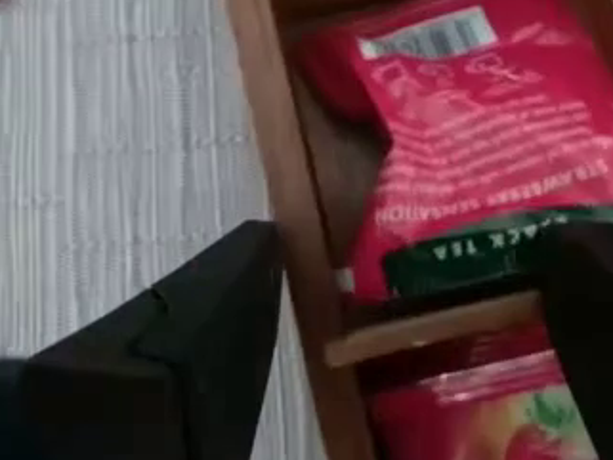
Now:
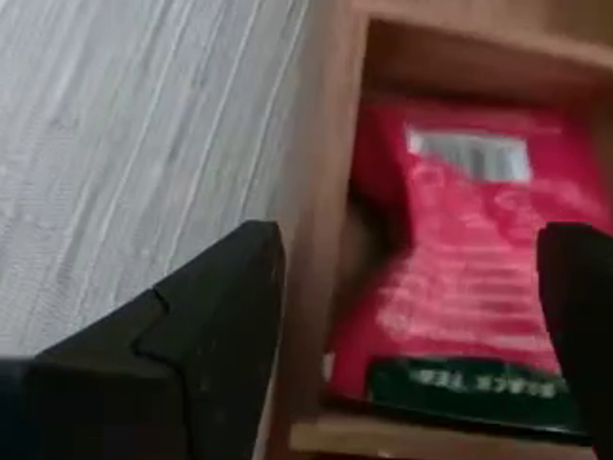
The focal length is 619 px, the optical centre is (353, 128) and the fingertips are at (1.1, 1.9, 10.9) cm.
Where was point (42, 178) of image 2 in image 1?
[86, 209]
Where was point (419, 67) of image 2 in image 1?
out of view
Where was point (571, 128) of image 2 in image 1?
out of view
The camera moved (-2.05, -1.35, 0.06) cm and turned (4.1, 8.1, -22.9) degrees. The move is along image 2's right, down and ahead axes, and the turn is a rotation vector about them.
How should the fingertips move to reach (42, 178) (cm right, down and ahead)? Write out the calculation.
Match in image 1: (86, 209)
Lens distortion: small
With the camera's turn undone = (86, 209) rotated by (-4.1, -8.1, 22.9) degrees = (-46, 123)
Disparity in x = -46 − 42 = -88 px
Pixels from centre = -46 − 353 = -399 px
Depth = (focal length × move right − pixels from centre × move ahead) ÷ disparity = (619 × (-2.05) − (-399) × 0.06) ÷ (-88) = (-1268.95 − (-23.94)) ÷ (-88) = -1245.01 ÷ (-88) = 14.1 cm
Right of the camera = (x − centre x) × depth ÷ focal length = (42 − 353) × 14.1 ÷ 619 = -7.1 cm
Down from the camera = (y − centre y) × depth ÷ focal length = (178 − 128) × 14.1 ÷ 619 = 1.1 cm
Offset = (right, down, depth) − fingertips = (-7.1, 1.1, 14.1) − (1.1, 1.9, 10.9) = (-8.2, -0.8, 3.2) cm
Would the fingertips close on that exact spot? no
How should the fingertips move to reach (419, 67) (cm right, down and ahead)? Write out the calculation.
Match in image 1: out of view, so can't triangulate
Depth ≈ 13.5 cm
Right of the camera = (x − centre x) × depth ÷ focal length = (419 − 353) × 13.5 ÷ 619 = 1.4 cm
Down from the camera = (y − centre y) × depth ÷ focal length = (67 − 128) × 13.5 ÷ 619 = -1.3 cm
Offset = (right, down, depth) − fingertips = (1.4, -1.3, 13.5) − (1.1, 1.9, 10.9) = (0.3, -3.2, 2.6) cm
Would the fingertips close on that exact spot? no
